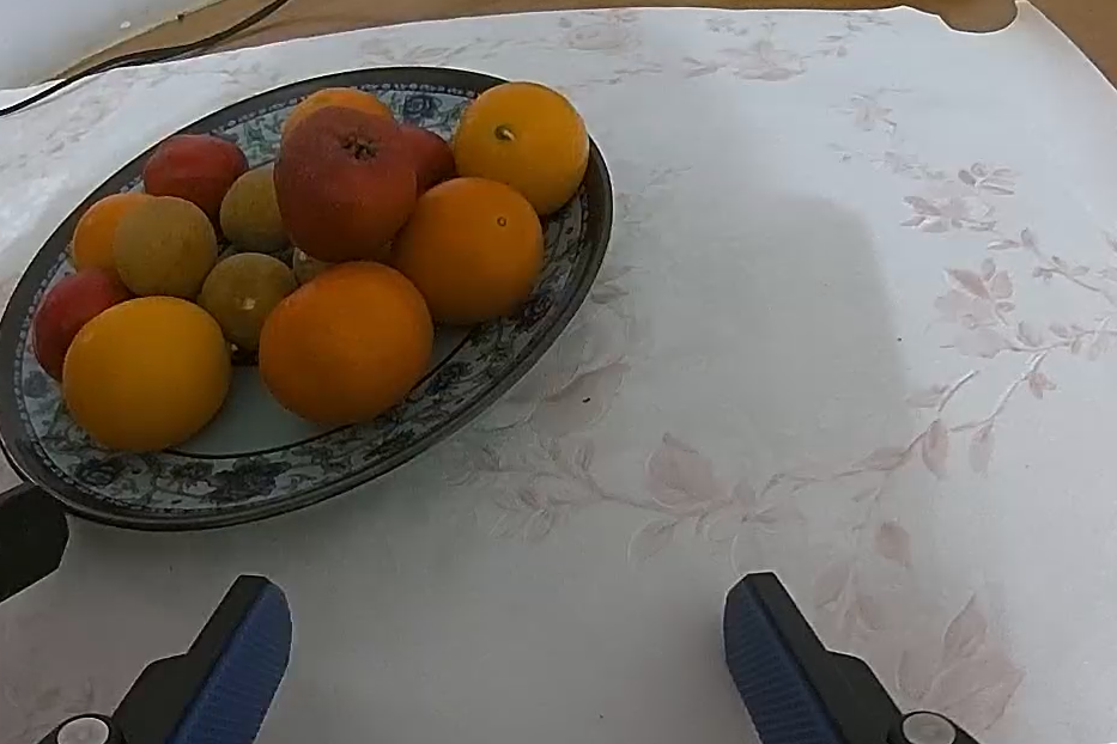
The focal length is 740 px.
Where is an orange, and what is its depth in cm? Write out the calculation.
Location: (345, 347)
Opposite edges: (275, 397), (419, 295)
Apparent span = √((419 - 275)² + (397 - 295)²) = 176 px
Real span ≈ 3.5 cm
Depth = focal length · real span / apparent span = 740 · 3.5 / 176 = 14.7 cm
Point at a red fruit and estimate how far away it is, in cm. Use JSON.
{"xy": [345, 169], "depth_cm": 13.8}
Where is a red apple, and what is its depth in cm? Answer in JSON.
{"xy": [193, 169], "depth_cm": 19.3}
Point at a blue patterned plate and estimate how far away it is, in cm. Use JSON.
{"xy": [259, 459], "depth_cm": 15.1}
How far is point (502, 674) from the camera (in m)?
0.122
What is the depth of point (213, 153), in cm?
19.7
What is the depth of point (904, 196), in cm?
18.4
